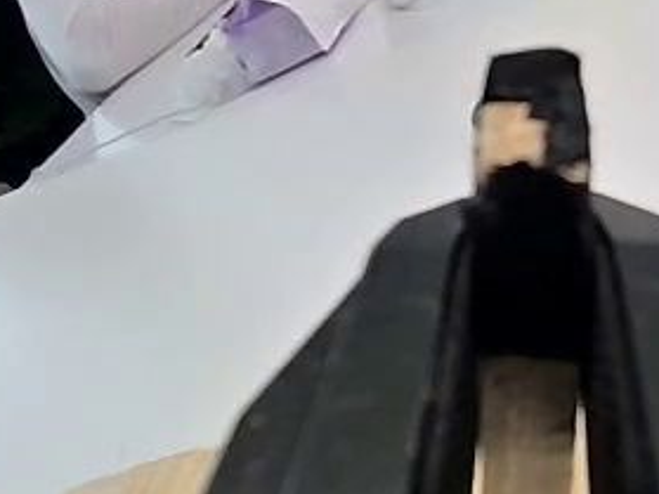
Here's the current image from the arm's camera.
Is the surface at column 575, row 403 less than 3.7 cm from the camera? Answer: No.
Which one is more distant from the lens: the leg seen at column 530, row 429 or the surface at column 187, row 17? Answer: The surface at column 187, row 17 sits farther back.
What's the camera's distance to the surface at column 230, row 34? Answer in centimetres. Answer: Maybe 68.8 cm.
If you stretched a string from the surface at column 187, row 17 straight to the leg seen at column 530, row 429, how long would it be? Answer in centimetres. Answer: approx 103.6 cm
